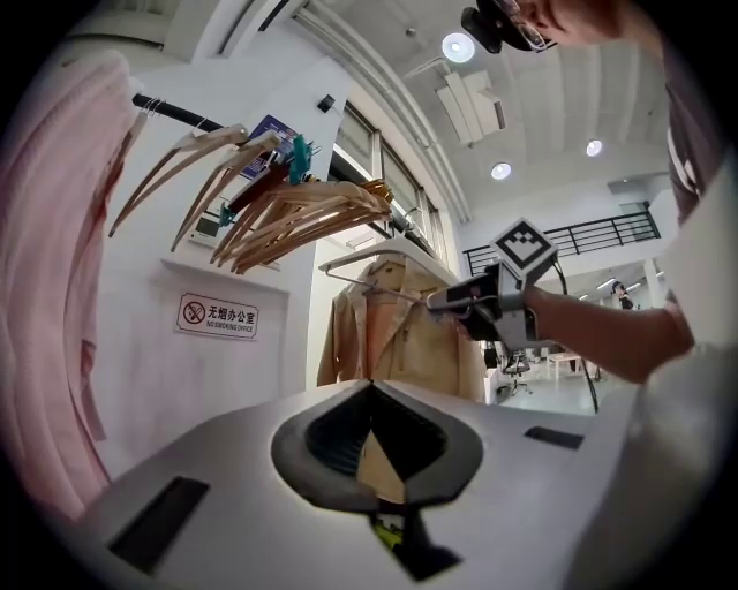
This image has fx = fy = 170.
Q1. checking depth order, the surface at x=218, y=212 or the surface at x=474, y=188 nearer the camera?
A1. the surface at x=218, y=212

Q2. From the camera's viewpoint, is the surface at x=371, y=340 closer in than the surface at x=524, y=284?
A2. no

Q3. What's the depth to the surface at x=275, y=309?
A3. 581 mm

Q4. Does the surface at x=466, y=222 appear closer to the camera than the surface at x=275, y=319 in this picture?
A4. no

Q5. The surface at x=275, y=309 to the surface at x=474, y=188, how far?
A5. 5472 mm

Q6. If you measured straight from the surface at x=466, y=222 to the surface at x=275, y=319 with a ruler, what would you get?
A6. 5392 mm

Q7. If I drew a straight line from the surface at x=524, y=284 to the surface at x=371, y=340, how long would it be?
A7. 431 mm

